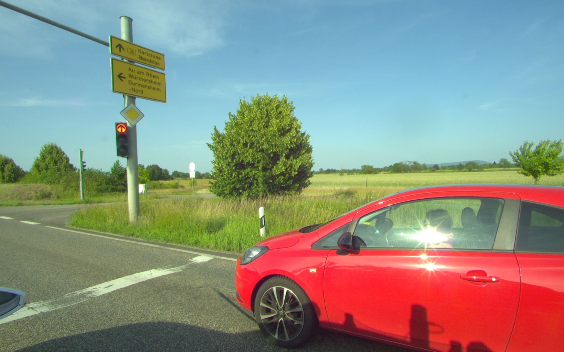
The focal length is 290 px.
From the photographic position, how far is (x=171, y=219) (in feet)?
29.1

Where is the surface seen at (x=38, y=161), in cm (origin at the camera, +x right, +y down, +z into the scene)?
(-3222, -251, 3816)

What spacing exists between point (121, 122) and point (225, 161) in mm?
8072

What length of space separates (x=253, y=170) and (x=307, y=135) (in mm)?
4398

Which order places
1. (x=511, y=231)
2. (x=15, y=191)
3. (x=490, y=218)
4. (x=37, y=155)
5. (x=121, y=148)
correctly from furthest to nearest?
1. (x=37, y=155)
2. (x=15, y=191)
3. (x=121, y=148)
4. (x=511, y=231)
5. (x=490, y=218)

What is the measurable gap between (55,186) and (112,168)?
4.99m

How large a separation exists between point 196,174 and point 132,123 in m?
10.9

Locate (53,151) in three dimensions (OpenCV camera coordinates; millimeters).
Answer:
(-30546, -3812, 38489)

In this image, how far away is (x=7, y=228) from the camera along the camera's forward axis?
9619 millimetres

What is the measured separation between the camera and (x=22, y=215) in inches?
544

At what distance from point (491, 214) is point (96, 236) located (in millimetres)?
9407

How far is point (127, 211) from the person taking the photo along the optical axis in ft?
35.8

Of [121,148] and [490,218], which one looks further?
[121,148]

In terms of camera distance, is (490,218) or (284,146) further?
(284,146)

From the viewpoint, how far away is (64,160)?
38870mm

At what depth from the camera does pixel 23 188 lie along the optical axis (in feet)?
85.0

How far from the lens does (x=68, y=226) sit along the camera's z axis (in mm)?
10246

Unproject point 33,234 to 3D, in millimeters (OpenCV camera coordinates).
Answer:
(-7499, 1538, 8669)

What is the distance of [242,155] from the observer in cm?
1767

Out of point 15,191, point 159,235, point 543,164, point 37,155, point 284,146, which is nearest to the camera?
point 159,235

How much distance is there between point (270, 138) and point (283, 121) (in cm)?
192

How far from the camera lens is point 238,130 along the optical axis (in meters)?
17.7

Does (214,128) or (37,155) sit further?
(37,155)
